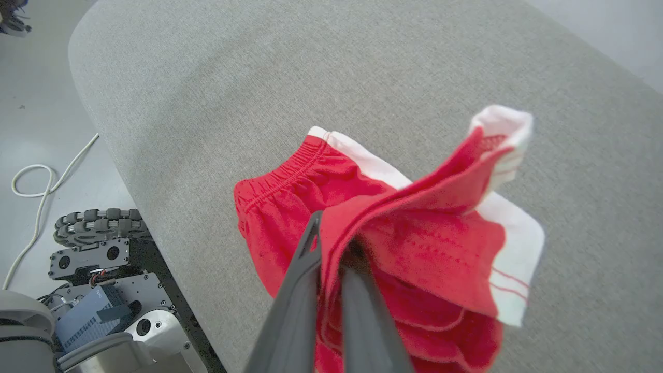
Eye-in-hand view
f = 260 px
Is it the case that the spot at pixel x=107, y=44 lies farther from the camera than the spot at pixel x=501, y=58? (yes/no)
yes
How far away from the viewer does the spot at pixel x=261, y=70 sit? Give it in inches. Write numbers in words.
ten inches
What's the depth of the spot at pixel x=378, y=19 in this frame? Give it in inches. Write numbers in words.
eleven inches
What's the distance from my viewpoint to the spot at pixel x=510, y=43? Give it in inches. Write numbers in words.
ten inches
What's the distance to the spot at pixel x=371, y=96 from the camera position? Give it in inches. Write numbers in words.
nine inches
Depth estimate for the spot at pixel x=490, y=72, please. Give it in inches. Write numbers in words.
nine inches
